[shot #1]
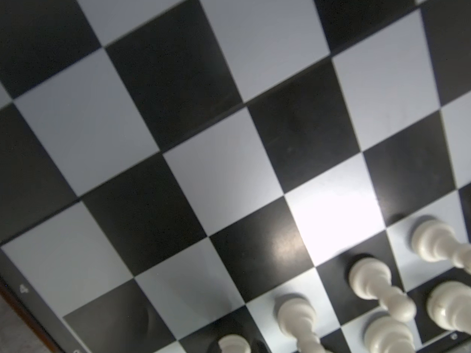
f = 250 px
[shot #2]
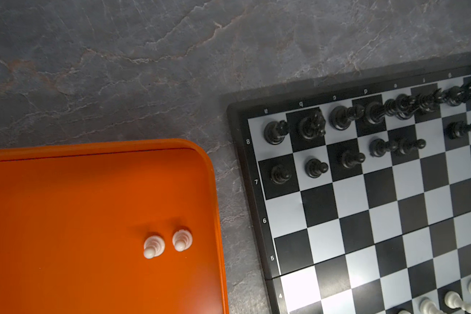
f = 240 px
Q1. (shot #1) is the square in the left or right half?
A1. Left.

